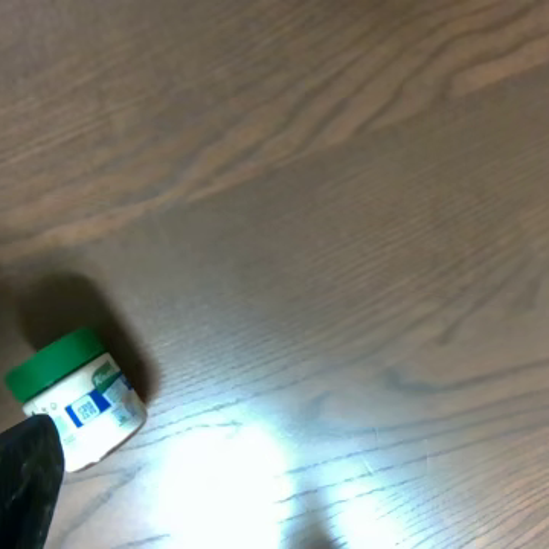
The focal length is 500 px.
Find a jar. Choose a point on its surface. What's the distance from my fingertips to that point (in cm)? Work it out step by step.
Where the fingertips would meet: pixel (299, 454), depth ≈ 9.5 cm
Jar: pixel (69, 383), depth ≈ 32.3 cm
Forward = object depth - fingertip depth = 32.3 - 9.5 = 22.8 cm
Right of the fingertips ≈ -15.2 cm
Down from the fingertips ≈ 3.8 cm
Straight-line distance = √(forward² + right² + down²) = √(22.8² + (-15.2)² + 3.8²) = 27.7 cm
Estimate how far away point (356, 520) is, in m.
0.408
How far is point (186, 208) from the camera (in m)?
0.386
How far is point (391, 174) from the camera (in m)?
0.390
